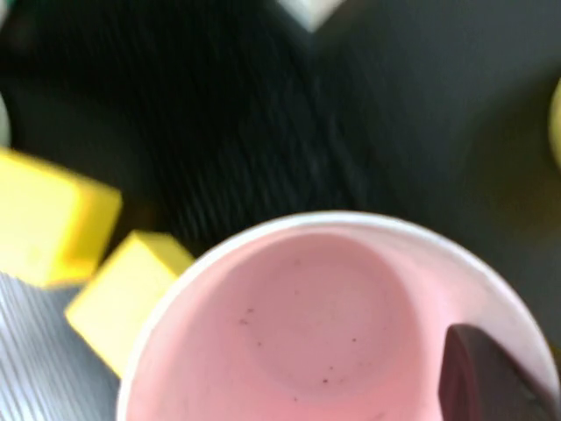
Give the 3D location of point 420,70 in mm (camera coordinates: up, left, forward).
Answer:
(62, -63, 227)

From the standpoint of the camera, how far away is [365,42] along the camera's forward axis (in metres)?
0.231

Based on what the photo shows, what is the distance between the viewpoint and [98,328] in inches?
7.59

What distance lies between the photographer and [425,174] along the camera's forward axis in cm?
22.6

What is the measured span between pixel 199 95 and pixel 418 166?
0.101m

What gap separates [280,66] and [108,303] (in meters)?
0.123

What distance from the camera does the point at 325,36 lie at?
9.13 inches

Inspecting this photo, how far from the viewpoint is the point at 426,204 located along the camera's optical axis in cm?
22.5

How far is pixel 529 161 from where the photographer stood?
8.77 inches

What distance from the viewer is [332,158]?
0.229m

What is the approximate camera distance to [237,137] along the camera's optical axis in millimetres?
233

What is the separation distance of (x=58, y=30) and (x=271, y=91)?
0.337ft

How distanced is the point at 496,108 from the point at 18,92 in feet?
0.694

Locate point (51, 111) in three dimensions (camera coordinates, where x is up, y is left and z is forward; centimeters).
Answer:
(4.8, 10.1, 24.3)

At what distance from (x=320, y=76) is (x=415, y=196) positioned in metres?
0.066

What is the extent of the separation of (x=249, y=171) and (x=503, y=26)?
4.80 inches

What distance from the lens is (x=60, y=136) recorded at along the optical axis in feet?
0.793

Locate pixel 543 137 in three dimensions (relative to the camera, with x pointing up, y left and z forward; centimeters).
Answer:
(3.3, -11.2, 22.3)
